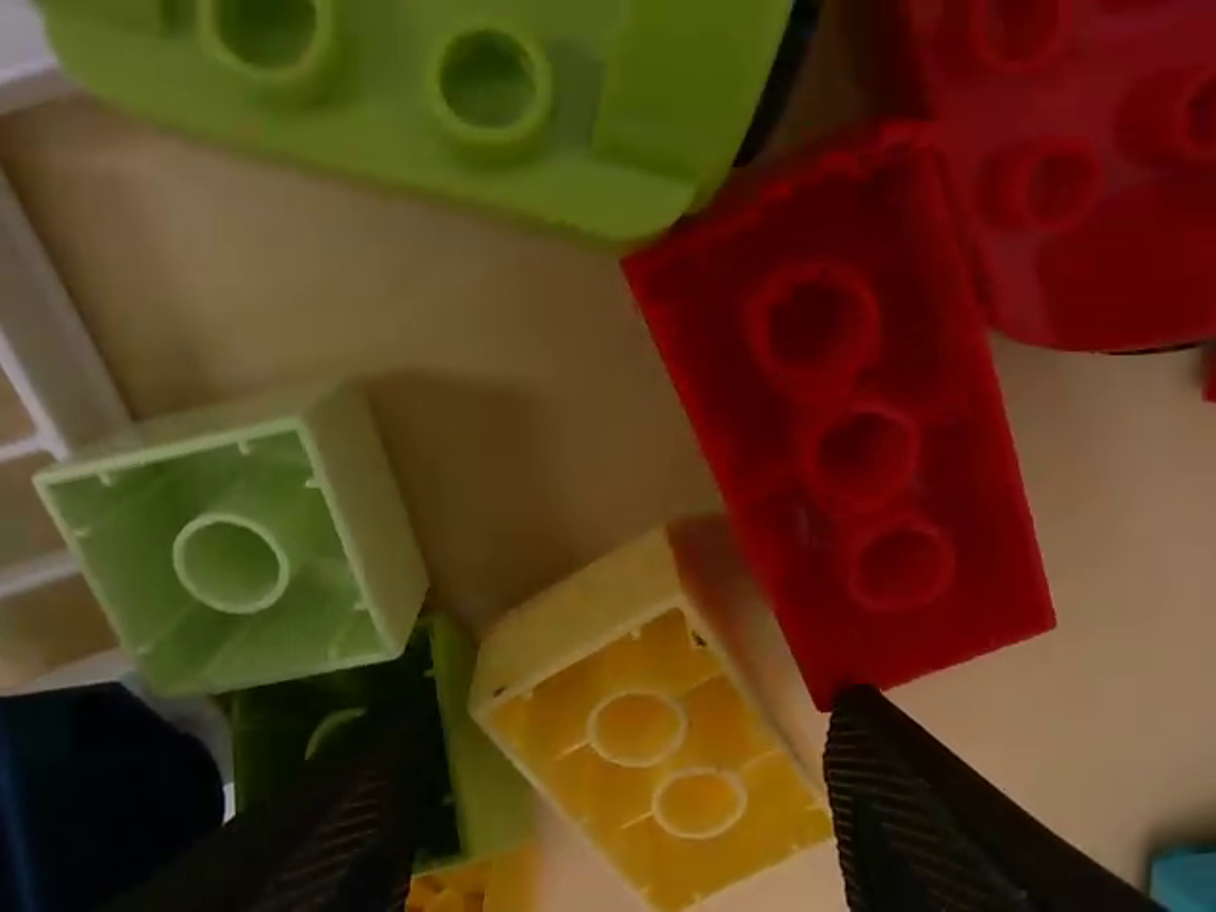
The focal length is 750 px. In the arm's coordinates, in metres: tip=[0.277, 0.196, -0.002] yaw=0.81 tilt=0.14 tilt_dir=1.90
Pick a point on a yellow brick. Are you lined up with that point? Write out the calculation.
Yellow brick: at (665, 760)
Going straight down, the gripper lands at: (625, 702)
Gap right in the picture ≈ 0.006 m
Gap up in the picture ≈ -0.009 m
Picture right, in the arm's axes = (cos(yaw), sin(yaw)) = (cos(0.81), sin(0.81)) = (0.689, 0.724)
Picture up, in the arm's axes = (-sin(yaw), cos(yaw)) = (-0.724, 0.689)
Move = gap right × picture right + gap up × picture up = 0.006 × (0.689, 0.724) + (-0.009) × (-0.724, 0.689) = (0.011, -0.002) m
New position = tip + move = (0.277, 0.196) + (0.011, -0.002) = (0.288, 0.194) m
Distance to move = √(0.011² + (-0.002)²) = 0.011 m
Lined up (within 0.02 m)? 0.011 < 0.02, so yes
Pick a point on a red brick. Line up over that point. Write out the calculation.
Red brick: at (876, 418)
Going straight down, the gripper lands at: (625, 702)
Gap right in the picture ≈ 0.030 m
Gap up in the picture ≈ 0.040 m
Picture right, in the arm's axes = (cos(yaw), sin(yaw)) = (cos(0.81), sin(0.81)) = (0.689, 0.724)
Picture up, in the arm's axes = (-sin(yaw), cos(yaw)) = (-0.724, 0.689)
Move = gap right × picture right + gap up × picture up = 0.030 × (0.689, 0.724) + 0.040 × (-0.724, 0.689) = (-0.008, 0.049) m
New position = tip + move = (0.277, 0.196) + (-0.008, 0.049) = (0.269, 0.245) m
Distance to move = √((-0.008)² + 0.049²) = 0.050 m
Already lined up (within 0.02 m)? 0.050 ≥ 0.02, so no
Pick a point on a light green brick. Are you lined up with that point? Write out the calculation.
Light green brick: at (240, 542)
Going straight down, the gripper lands at: (625, 702)
Gap right in the picture ≈ -0.050 m
Gap up in the picture ≈ 0.023 m
Picture right, in the arm's axes = (cos(yaw), sin(yaw)) = (cos(0.81), sin(0.81)) = (0.689, 0.724)
Picture up, in the arm's axes = (-sin(yaw), cos(yaw)) = (-0.724, 0.689)
Move = gap right × picture right + gap up × picture up = -0.050 × (0.689, 0.724) + 0.023 × (-0.724, 0.689) = (-0.051, -0.020) m
New position = tip + move = (0.277, 0.196) + (-0.051, -0.020) = (0.226, 0.176) m
Distance to move = √((-0.051)² + (-0.020)²) = 0.055 m
Lined up (within 0.02 m)? 0.055 ≥ 0.02, so no
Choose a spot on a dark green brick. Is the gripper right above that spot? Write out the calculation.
Dark green brick: at (485, 779)
Going straight down, the gripper lands at: (625, 702)
Gap right in the picture ≈ -0.020 m
Gap up in the picture ≈ -0.016 m
Picture right, in the arm's axes = (cos(yaw), sin(yaw)) = (cos(0.81), sin(0.81)) = (0.689, 0.724)
Picture up, in the arm's axes = (-sin(yaw), cos(yaw)) = (-0.724, 0.689)
Move = gap right × picture right + gap up × picture up = -0.020 × (0.689, 0.724) + (-0.016) × (-0.724, 0.689) = (-0.002, -0.026) m
New position = tip + move = (0.277, 0.196) + (-0.002, -0.026) = (0.275, 0.170) m
Distance to move = √((-0.002)² + (-0.026)²) = 0.026 m
Lined up (within 0.02 m)? 0.026 ≥ 0.02, so no
